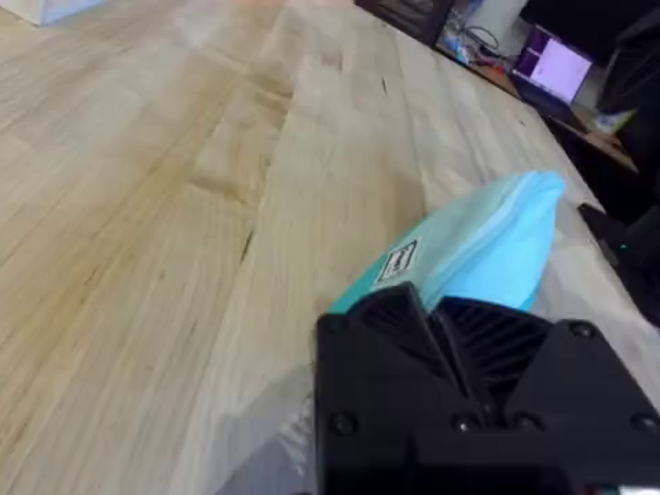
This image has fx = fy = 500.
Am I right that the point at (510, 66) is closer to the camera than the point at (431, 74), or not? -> nope
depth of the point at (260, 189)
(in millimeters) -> ~327 mm
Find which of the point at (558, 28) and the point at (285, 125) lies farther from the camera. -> the point at (558, 28)
